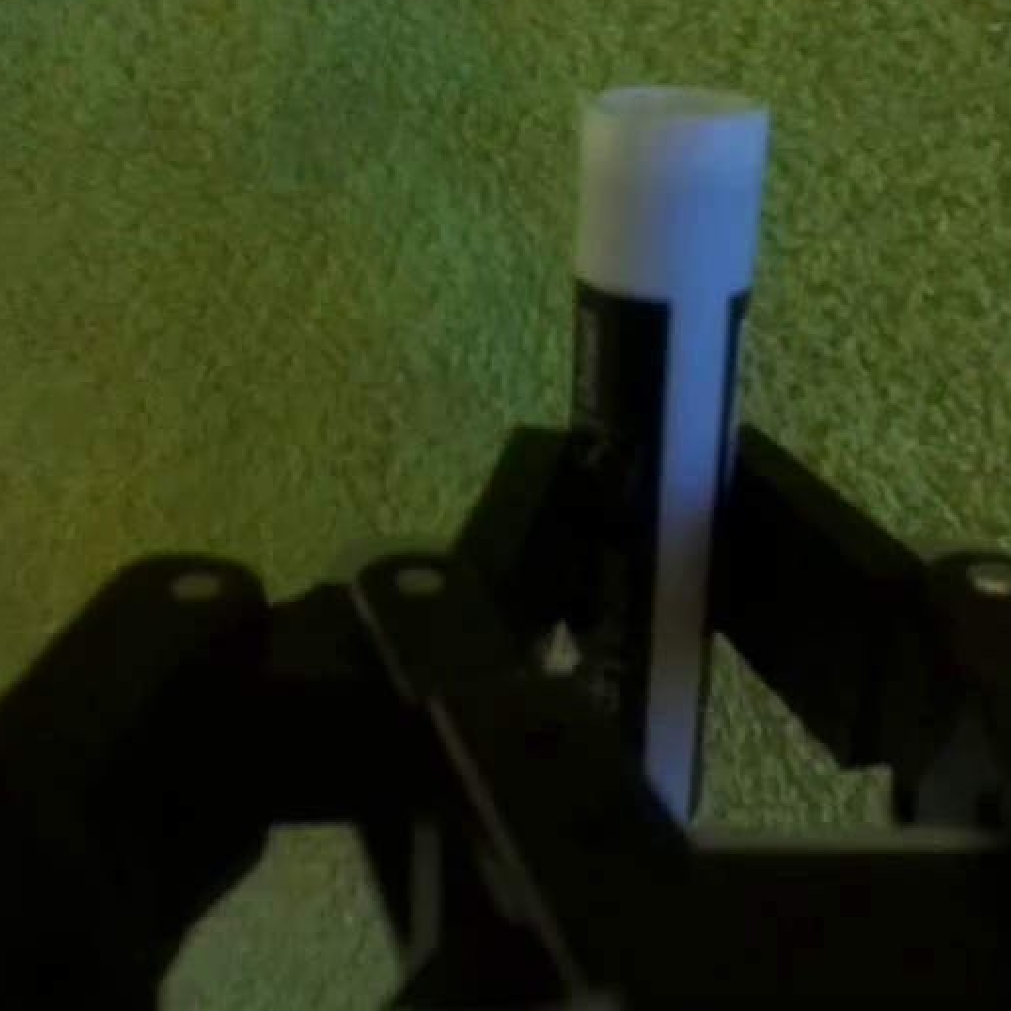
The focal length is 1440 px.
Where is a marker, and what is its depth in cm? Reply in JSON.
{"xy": [669, 138], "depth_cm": 14.0}
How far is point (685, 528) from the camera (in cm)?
15.0
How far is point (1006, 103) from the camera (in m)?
0.174
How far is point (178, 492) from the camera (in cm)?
23.7
